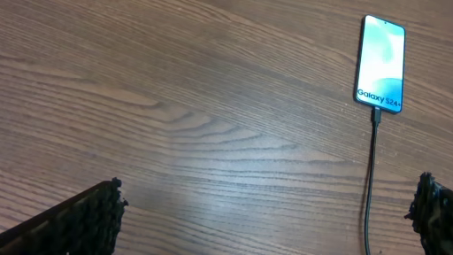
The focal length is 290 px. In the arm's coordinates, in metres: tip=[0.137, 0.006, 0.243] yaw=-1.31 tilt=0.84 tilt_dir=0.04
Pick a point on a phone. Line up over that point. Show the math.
Phone: at (379, 92)
Spot straight below the gripper: (202, 201)
Error right in the picture ≈ 0.244 m
Error up in the picture ≈ 0.154 m
Picture right, in the arm's axes = (cos(yaw), sin(yaw)) = (cos(-1.31), sin(-1.31)) = (0.258, -0.966)
Picture up, in the arm's axes = (-sin(yaw), cos(yaw)) = (0.966, 0.258)
Move = error right × picture right + error up × picture up = 0.244 × (0.258, -0.966) + 0.154 × (0.966, 0.258) = (0.212, -0.196) m
Target = tip + move = (0.137, 0.006) + (0.212, -0.196) = (0.349, -0.190) m
Length of the move = √(0.212² + (-0.196)²) = 0.289 m
Lined up before the move (within 0.02 m)? 0.289 ≥ 0.02, so no
